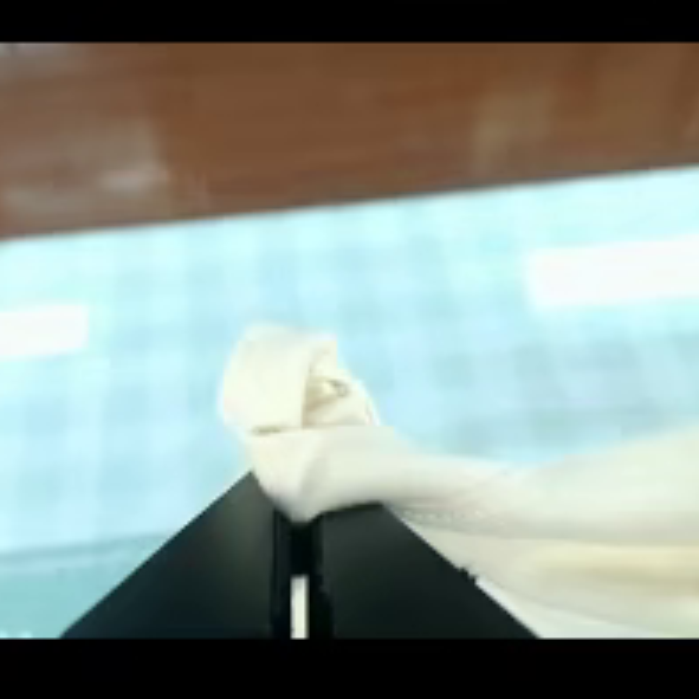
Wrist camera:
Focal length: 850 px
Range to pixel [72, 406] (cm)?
80.3cm

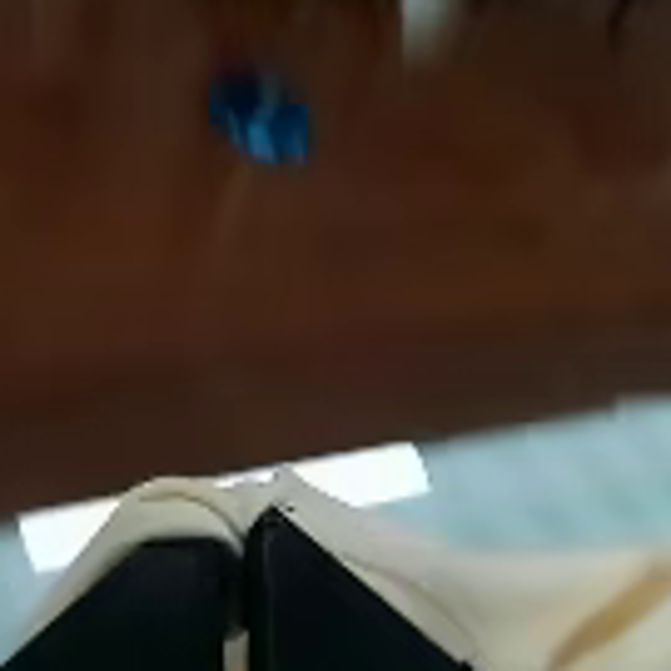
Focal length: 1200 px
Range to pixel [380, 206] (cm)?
120.8cm

